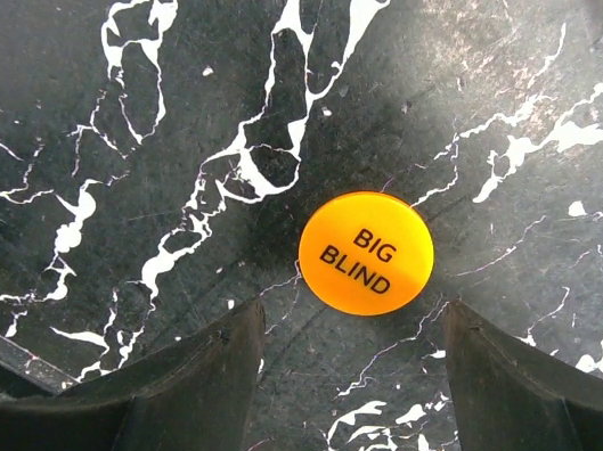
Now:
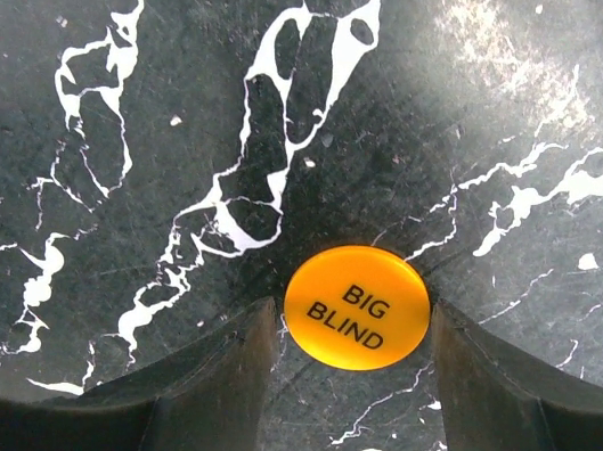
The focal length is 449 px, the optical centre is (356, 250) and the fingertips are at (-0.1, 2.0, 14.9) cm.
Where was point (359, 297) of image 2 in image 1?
[368, 241]
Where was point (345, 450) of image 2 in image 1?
[351, 402]
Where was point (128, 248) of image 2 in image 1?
[156, 194]
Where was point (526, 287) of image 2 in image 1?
[521, 234]
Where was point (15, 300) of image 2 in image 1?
[46, 246]
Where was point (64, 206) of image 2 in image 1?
[100, 153]
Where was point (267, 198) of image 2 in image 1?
[287, 146]
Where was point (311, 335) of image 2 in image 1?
[323, 279]
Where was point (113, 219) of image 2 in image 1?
[144, 165]
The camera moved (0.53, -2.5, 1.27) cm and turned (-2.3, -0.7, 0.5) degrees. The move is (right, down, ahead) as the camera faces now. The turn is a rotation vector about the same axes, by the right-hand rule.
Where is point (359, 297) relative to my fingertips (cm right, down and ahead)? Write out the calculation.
Same point in image 1: (368, 241)
Lens distortion: small
Without the rotation = (368, 241) rotated by (2.3, 0.7, -0.5) degrees = (373, 223)
Parallax in y = 223 - 297 = -74 px
Pixels from centre = 223 - 250 = -27 px
Depth = (focal length * move down - pixels from centre * move ahead) / parallax = (449 * (-2.5) - (-27) * 1.27) / (-74) = (-1122.5 - (-34.29)) / (-74) = -1088.21 / (-74) = 14.7 cm
Right of the camera = (x - centre x) * depth / focal length = (359 - 356) * 14.7 / 449 = 0.1 cm
Down from the camera = (y - centre y) * depth / focal length = (297 - 250) * 14.7 / 449 = 1.5 cm
From the fingertips = (right, down, depth) - fingertips = (0.1, 1.5, 14.7) - (-0.1, 2.0, 14.9) = (0.2, -0.5, -0.2) cm
Between the fingers? yes
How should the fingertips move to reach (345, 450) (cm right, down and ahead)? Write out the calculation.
Same point in image 1: (351, 402)
Lens distortion: small
Without the rotation = (351, 402) rotated by (2.3, 0.7, -0.5) degrees = (358, 382)
Parallax in y = 382 - 450 = -68 px
Pixels from centre = 382 - 250 = 132 px
Depth = (focal length * move down - pixels from centre * move ahead) / parallax = (449 * (-2.5) - 132 * 1.27) / (-68) = (-1122.5 - 167.64) / (-68) = -1290.14 / (-68) = 19.0 cm
Right of the camera = (x - centre x) * depth / focal length = (345 - 356) * 19.0 / 449 = -0.5 cm
Down from the camera = (y - centre y) * depth / focal length = (450 - 250) * 19.0 / 449 = 8.5 cm
From the fingertips = (right, down, depth) - fingertips = (-0.5, 8.5, 19.0) - (-0.1, 2.0, 14.9) = (-0.4, 6.5, 4.1) cm
Between the fingers? no
